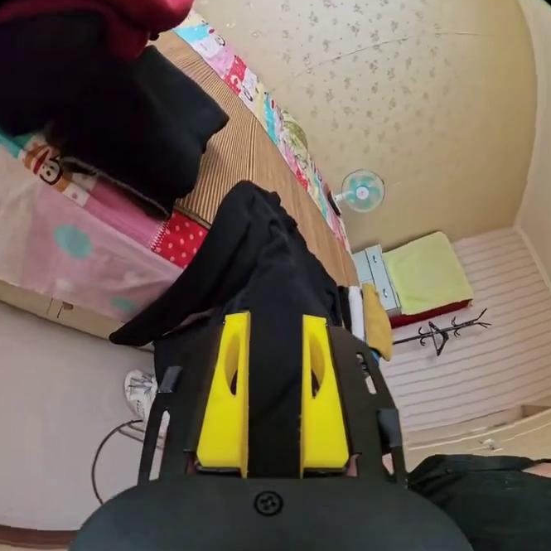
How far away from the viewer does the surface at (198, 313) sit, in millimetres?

Approximately 547 mm.

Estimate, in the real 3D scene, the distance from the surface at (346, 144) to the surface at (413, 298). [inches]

Approximately 90.2 in.

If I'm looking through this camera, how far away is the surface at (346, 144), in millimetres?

Approximately 2305 mm.

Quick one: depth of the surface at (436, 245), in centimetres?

Approximately 315.1 cm.

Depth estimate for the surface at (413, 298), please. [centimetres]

Approximately 309.0 cm.

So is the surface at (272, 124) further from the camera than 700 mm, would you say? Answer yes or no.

Yes.

